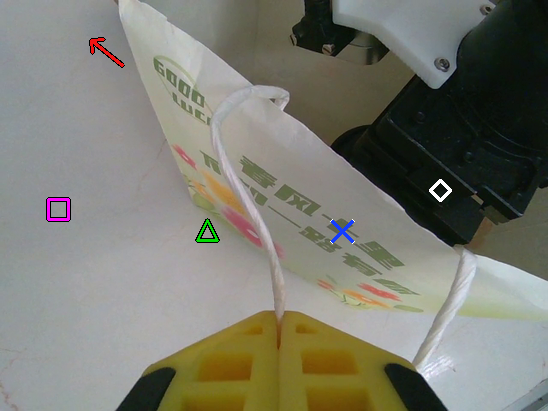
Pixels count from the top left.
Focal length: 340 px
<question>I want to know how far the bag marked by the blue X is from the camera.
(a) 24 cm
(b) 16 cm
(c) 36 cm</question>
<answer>b</answer>
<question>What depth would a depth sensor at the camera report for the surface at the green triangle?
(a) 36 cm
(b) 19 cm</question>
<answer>a</answer>
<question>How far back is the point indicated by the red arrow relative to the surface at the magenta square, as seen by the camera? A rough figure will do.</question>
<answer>6 cm</answer>
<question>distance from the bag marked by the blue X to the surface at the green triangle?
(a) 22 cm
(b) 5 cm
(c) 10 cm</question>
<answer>a</answer>
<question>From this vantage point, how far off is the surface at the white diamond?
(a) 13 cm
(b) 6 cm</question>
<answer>a</answer>
